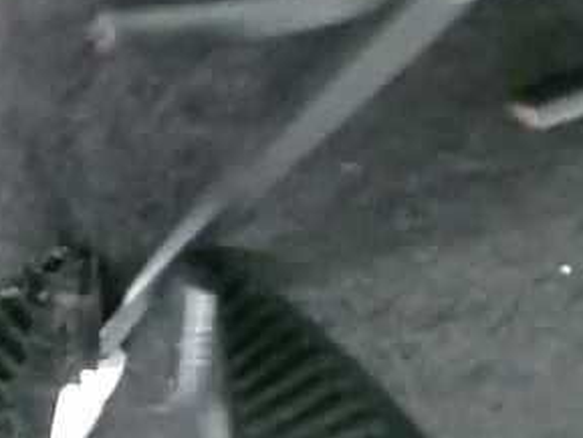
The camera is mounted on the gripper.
> What's the distance to the spot at pixel x=420, y=23 from the camera position?
1) 0.169 m 2) 0.106 m 3) 0.270 m
2)
> What's the distance to the spot at pixel x=333, y=414 from the camera position?
1) 0.060 m 2) 0.036 m 3) 0.101 m
3)
> What's the distance to the spot at pixel x=529, y=309 from the camera position?
1) 0.145 m 2) 0.212 m 3) 0.068 m 4) 0.100 m
1)
> What's the distance to the spot at pixel x=47, y=241 from the camera position?
1) 0.210 m 2) 0.120 m
2)
> What's the distance to the spot at pixel x=390, y=31 from the camera position?
1) 0.200 m 2) 0.106 m
2)
> What's the distance to the spot at pixel x=378, y=420 from the camera position?
1) 0.049 m 2) 0.101 m
2)
> Distance of the spot at pixel x=214, y=39 from the lens?
1) 0.103 m 2) 0.055 m
1)
> need distance the spot at pixel x=214, y=39 to the spot at pixel x=378, y=420
1) 0.084 m 2) 0.046 m 3) 0.025 m
2)
